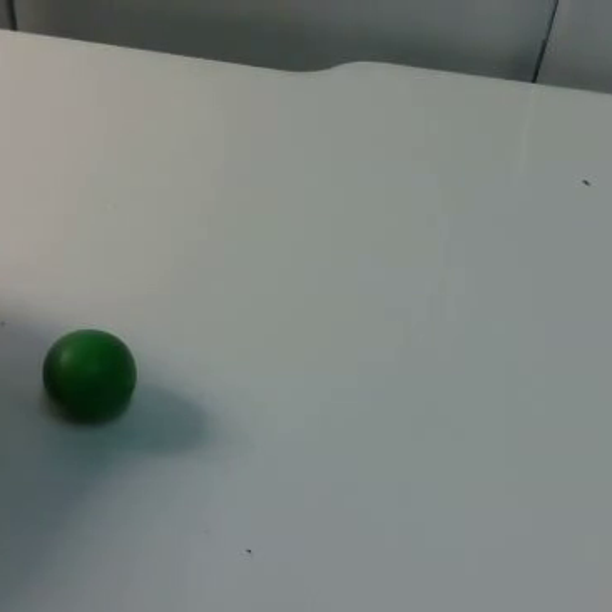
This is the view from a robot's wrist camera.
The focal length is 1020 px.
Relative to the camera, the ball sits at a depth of 0.479 m.
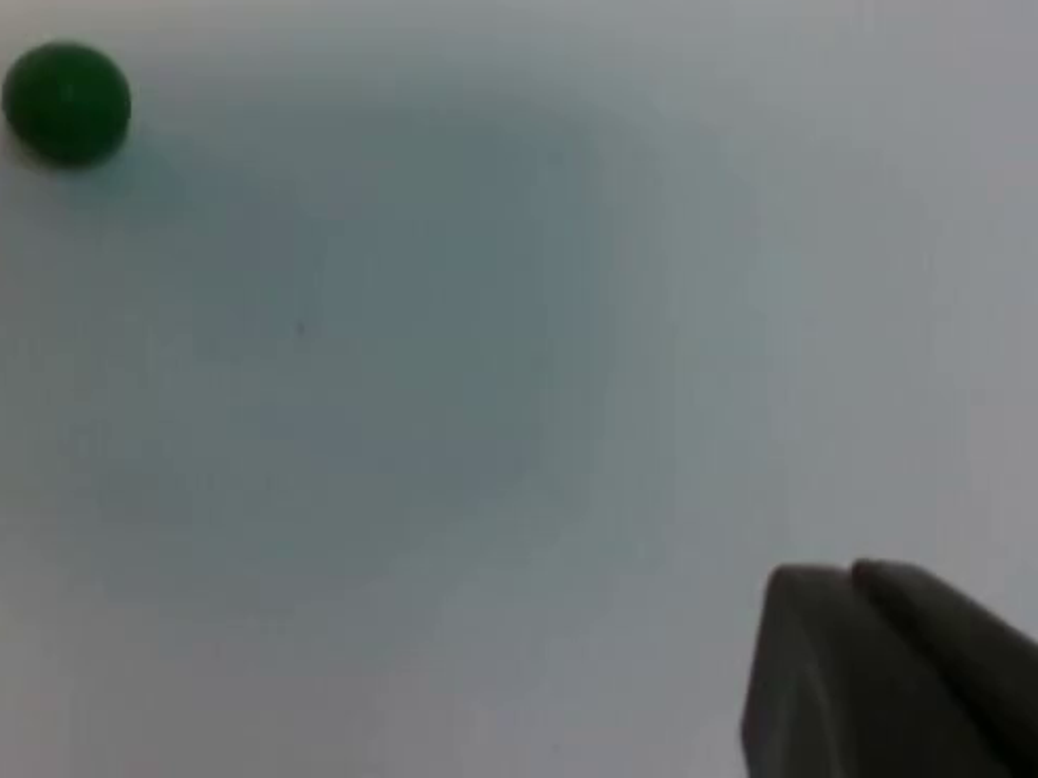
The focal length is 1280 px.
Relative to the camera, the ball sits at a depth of 0.446 m.
